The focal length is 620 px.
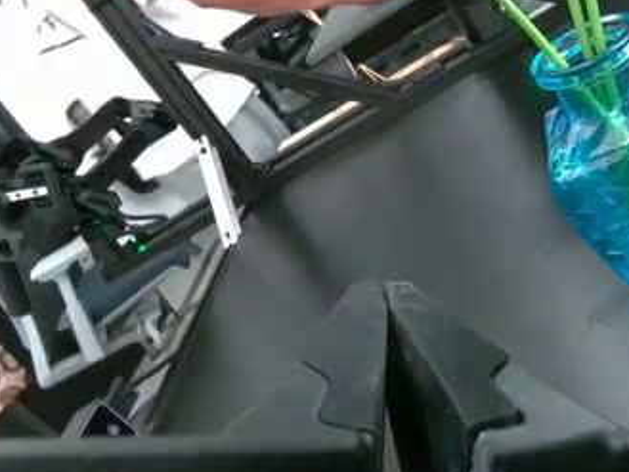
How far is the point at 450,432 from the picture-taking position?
0.067 metres

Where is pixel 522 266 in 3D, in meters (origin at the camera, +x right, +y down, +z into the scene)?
(0.126, 0.018, 0.371)

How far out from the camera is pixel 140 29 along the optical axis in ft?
2.419

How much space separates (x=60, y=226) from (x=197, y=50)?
0.951 ft

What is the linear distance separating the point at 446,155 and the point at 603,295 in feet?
0.909

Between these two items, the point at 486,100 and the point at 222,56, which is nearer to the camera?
the point at 486,100

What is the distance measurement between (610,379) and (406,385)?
0.741 ft

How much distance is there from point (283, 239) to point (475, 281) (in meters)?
0.295

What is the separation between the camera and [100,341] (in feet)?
6.797

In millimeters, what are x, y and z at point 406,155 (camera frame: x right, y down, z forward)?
(95, -83, 630)

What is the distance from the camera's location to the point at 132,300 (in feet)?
6.953

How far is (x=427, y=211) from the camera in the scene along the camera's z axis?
0.505 m

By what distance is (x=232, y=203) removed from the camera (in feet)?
2.525

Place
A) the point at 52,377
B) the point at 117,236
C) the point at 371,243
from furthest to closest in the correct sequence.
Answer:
the point at 52,377 → the point at 117,236 → the point at 371,243

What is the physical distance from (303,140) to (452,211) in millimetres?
398

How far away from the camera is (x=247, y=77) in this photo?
0.757m

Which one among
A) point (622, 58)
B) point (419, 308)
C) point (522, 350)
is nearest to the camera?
point (419, 308)

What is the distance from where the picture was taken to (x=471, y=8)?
2.213ft

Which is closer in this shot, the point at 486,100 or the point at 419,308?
the point at 419,308

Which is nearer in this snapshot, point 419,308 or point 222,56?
point 419,308

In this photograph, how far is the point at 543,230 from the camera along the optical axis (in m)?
0.387

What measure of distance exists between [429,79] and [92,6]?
0.411 metres

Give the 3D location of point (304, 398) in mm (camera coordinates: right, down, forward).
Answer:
(-1, 17, 66)
